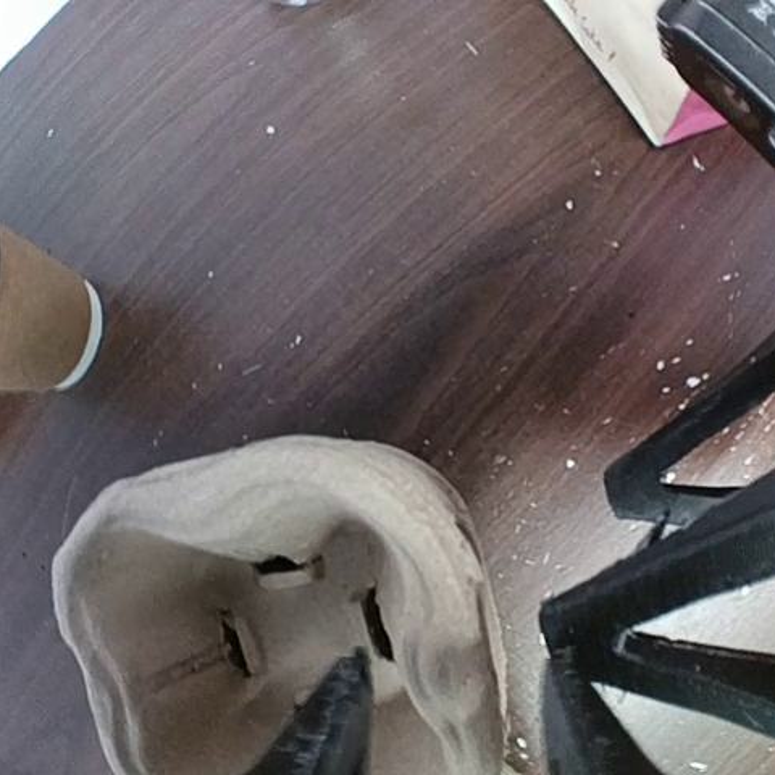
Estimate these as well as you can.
For the fingers to line up with the cup, the hand should shift eighteen centimetres to the left.
The cup lies ahead of the gripper tips, along the gripper axis, by ten centimetres.
The TCP, moving up or down in the tool frame to center on the cup, needs to go five centimetres up.
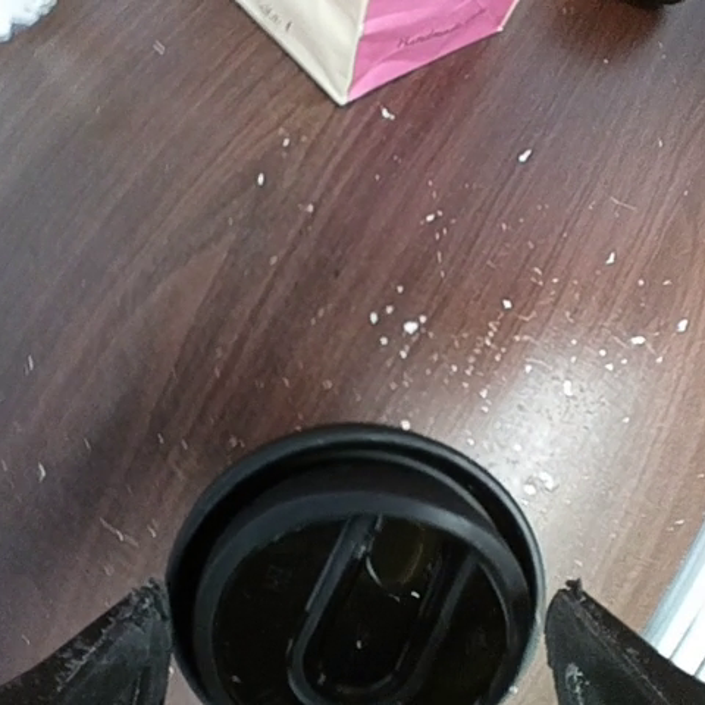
The pink-and-white paper bag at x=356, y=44 lies ahead of the gripper tips, along the gripper axis, by fourteen centimetres.
The TCP, moving up or down in the tool frame to center on the pink-and-white paper bag, needs to go thirteen centimetres up.
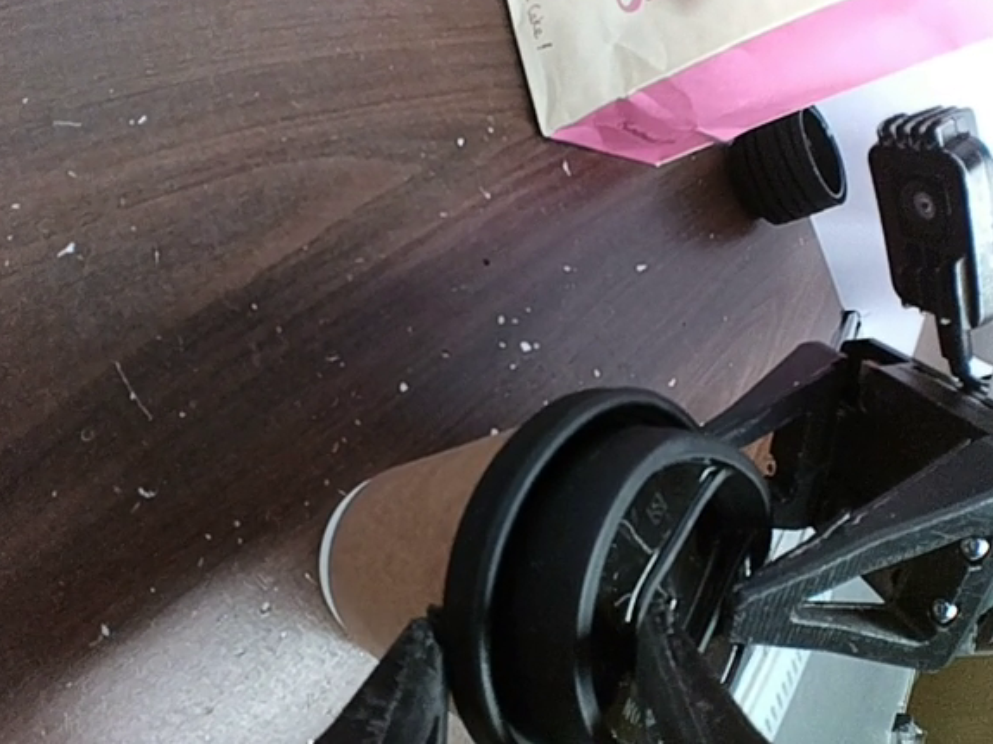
The pink-and-white paper bag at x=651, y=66 lies ahead of the gripper tips, along the gripper axis, by twenty centimetres.
The TCP, moving up or down in the tool frame to center on the pink-and-white paper bag, needs to go ten centimetres up.
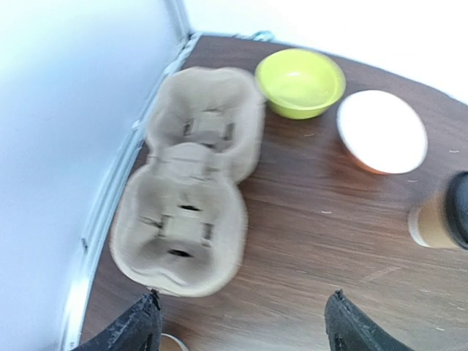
The cup at x=437, y=223 lies ahead of the gripper tips, along the gripper axis, by eleven centimetres.
